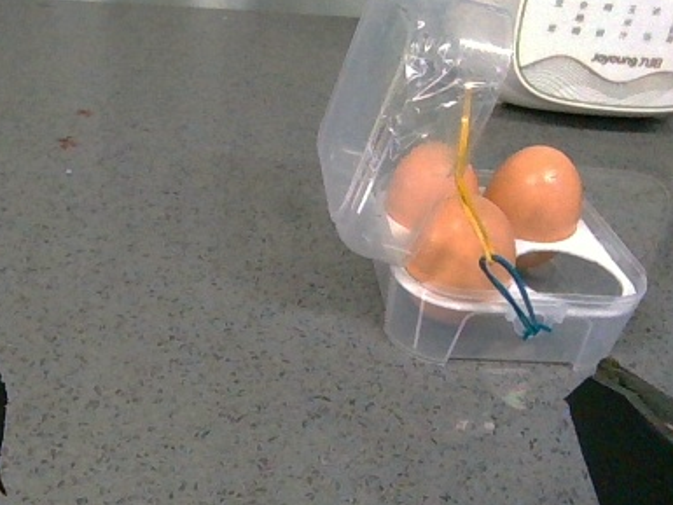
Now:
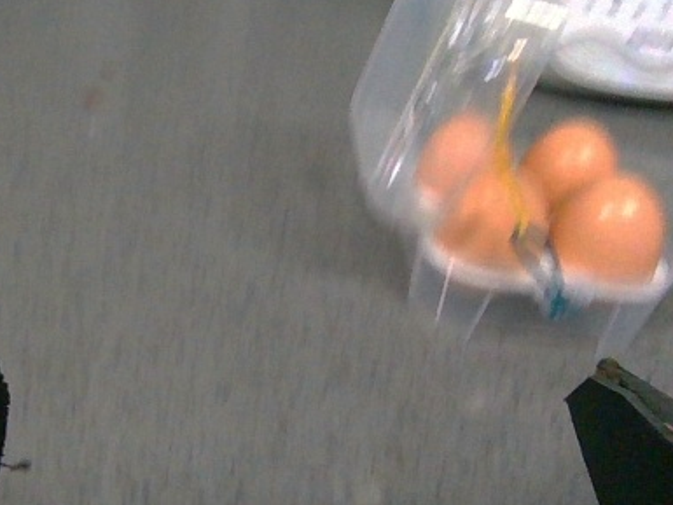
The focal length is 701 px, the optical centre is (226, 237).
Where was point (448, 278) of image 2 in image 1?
[422, 306]
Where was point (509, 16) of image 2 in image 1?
[464, 45]
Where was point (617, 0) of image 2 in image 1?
[578, 22]
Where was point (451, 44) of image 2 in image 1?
[409, 75]
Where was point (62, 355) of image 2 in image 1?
[41, 400]
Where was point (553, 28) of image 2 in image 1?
[511, 54]
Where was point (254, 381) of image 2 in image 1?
[234, 417]
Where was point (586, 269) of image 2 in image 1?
[556, 289]
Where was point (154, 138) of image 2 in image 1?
[131, 176]
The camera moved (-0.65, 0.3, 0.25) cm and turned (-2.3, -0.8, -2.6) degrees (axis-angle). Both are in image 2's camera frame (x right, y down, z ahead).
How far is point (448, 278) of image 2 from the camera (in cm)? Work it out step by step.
In image 1: (422, 306)
Lens distortion: small
With the camera's turn undone = (422, 306) rotated by (2.3, 0.8, 2.6) degrees = (429, 287)
Parallax in x = 429 - 448 = -19 px
Pixels from centre = 429 - 226 = 203 px
Depth = (focal length × move right - pixels from centre × move ahead) / parallax = (701 × (-0.65) - 203 × 0.25) / (-19) = (-455.65 - 50.75) / (-19) = -506.4 / (-19) = 26.7 cm
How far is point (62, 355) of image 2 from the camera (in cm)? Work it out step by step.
In image 1: (41, 400)
Lens distortion: small
With the camera's turn undone = (41, 400) rotated by (2.3, 0.8, 2.6) degrees = (46, 362)
Parallax in x = 46 - 62 = -16 px
Pixels from centre = 46 - 226 = -180 px
Depth = (focal length × move right - pixels from centre × move ahead) / parallax = (701 × (-0.65) - (-180) × 0.25) / (-16) = (-455.65 - (-45)) / (-16) = -410.65 / (-16) = 25.7 cm
